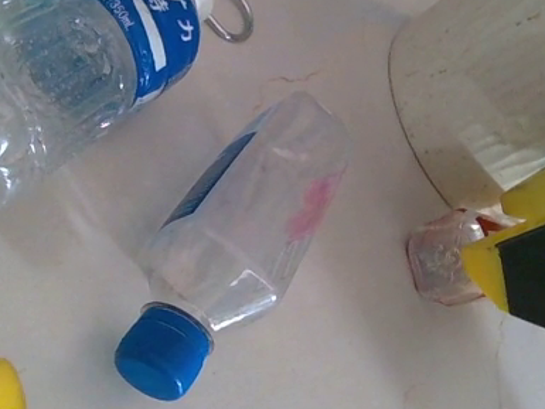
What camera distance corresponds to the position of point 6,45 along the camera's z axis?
0.565 ft

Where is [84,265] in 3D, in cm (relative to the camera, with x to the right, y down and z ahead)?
(-7.7, 2.5, 23.1)

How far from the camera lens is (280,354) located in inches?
11.07

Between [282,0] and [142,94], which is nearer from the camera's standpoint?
[142,94]

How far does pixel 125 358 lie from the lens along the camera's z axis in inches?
7.84

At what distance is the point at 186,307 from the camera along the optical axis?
21.0 centimetres

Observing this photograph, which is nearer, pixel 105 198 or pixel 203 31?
pixel 105 198

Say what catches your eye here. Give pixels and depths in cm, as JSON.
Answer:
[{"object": "bin", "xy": [501, 81], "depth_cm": 38.1}]

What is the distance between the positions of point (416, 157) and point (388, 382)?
189 millimetres

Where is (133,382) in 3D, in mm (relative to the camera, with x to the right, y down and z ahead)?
(-51, 65, 209)

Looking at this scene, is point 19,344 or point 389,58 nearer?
point 19,344

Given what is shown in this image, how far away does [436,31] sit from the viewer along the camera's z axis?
0.429m

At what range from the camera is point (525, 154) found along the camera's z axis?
0.391 m

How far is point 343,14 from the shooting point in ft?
1.462

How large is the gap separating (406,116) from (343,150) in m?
0.174

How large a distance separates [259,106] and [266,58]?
0.042m

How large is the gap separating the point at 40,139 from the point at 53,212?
60 mm

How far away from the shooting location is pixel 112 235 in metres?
0.244
